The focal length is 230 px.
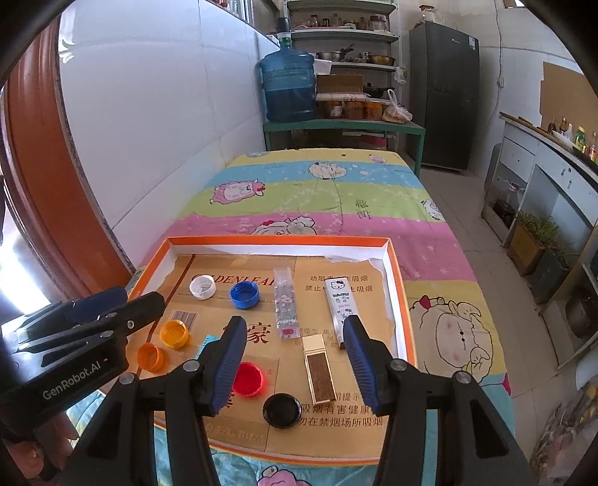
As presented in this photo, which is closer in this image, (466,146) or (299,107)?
(299,107)

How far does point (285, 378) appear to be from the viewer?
17.8 centimetres

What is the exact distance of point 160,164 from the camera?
0.35 metres

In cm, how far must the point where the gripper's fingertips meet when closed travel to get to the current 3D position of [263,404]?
9.5

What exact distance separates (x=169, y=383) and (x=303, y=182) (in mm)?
443

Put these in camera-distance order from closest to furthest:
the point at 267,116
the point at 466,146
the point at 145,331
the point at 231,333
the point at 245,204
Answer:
the point at 231,333, the point at 145,331, the point at 245,204, the point at 267,116, the point at 466,146

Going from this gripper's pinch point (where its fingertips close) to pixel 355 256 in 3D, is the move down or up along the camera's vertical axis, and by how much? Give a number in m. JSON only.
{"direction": "up", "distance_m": 0.042}

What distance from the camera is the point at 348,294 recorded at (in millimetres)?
225

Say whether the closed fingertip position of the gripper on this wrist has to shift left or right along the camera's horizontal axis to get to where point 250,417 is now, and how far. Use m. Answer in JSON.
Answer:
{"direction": "left", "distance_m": 0.039}

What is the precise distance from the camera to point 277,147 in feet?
4.30

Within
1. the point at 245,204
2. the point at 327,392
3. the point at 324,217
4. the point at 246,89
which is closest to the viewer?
the point at 327,392

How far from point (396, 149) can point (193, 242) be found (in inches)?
86.94

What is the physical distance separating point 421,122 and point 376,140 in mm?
572

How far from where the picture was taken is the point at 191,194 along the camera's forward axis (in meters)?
0.47

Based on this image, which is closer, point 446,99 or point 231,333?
point 231,333

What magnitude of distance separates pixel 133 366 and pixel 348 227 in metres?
0.33

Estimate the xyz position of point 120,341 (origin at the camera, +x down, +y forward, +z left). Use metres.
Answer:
(0.041, 0.086, 0.089)

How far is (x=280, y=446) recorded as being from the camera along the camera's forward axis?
136 millimetres

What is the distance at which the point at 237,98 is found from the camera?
0.66 m

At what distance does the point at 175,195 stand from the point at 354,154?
473mm

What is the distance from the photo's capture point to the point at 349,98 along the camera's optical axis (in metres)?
0.90

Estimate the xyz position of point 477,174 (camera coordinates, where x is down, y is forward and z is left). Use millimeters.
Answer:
(-846, 1606, -1772)

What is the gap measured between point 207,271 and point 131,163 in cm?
23.2

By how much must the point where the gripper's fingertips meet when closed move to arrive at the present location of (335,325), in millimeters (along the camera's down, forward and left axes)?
(23, 74, -35)

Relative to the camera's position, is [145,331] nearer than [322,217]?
Yes

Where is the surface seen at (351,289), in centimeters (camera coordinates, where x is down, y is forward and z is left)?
(3.0, 24.3, -6.0)

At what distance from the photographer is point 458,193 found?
1441mm
